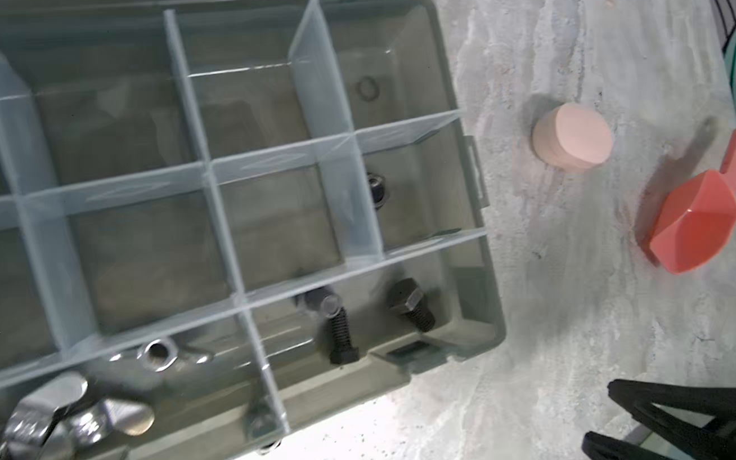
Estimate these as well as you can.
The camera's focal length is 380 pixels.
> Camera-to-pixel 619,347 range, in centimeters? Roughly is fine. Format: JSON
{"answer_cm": 35}
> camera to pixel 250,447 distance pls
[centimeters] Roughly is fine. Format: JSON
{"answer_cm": 17}
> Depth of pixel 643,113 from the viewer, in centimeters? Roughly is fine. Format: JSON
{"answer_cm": 39}
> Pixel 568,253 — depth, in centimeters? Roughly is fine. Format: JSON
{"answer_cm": 33}
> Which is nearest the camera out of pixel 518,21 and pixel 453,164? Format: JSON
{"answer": "pixel 453,164"}
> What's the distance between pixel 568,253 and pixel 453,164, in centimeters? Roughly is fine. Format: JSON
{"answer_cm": 15}
